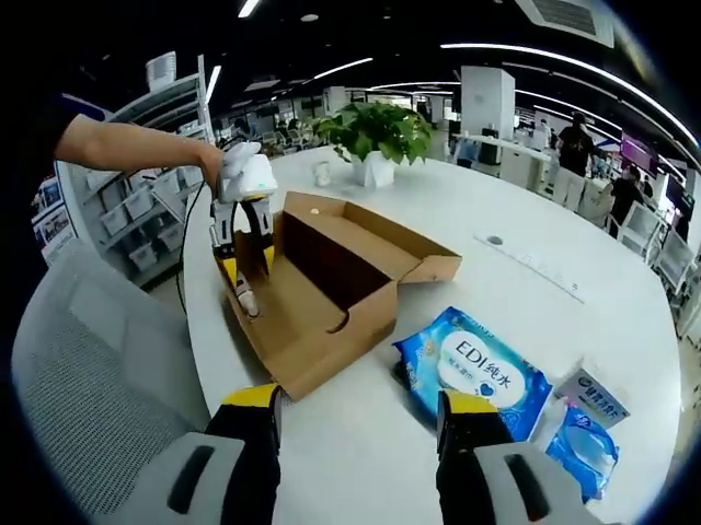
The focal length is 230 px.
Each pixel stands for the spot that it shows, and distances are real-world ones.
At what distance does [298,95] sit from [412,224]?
21.892 ft

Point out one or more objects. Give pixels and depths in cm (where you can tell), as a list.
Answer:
- small white-and-blue packet [584,450]
- potted green plant [372,137]: 58.2 cm
- small white cup [321,172]: 75.2 cm

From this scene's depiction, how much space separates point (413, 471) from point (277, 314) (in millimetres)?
274

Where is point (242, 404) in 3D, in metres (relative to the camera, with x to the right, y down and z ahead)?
(-0.053, 0.055, 0.084)

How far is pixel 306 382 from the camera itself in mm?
218

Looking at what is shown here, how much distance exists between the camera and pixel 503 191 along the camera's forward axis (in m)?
0.71

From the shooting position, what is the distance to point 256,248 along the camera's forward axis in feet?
1.12

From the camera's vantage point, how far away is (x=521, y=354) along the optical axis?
244mm

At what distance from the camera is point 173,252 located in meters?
1.88

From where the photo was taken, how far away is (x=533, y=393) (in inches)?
6.65

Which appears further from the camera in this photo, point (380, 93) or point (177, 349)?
point (380, 93)

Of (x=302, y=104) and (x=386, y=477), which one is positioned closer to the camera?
(x=386, y=477)

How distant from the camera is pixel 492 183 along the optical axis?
30.75 inches

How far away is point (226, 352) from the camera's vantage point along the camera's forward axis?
0.28 metres

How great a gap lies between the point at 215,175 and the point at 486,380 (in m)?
0.42

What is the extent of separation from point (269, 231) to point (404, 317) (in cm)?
24.0

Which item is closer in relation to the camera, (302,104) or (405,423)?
(405,423)

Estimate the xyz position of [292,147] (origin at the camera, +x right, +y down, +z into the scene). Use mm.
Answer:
(-1666, -3356, 4881)
